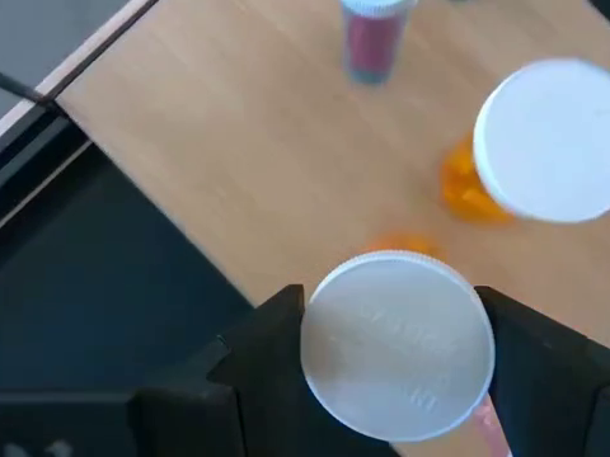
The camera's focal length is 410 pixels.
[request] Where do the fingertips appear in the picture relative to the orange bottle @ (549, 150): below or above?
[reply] below
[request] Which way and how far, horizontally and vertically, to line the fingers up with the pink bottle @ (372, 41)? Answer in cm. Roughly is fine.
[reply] left by 0 and up by 7
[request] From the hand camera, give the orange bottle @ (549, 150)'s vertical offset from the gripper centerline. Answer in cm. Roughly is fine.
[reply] up by 4
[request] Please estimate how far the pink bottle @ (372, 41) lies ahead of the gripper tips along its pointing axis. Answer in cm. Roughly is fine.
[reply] 6
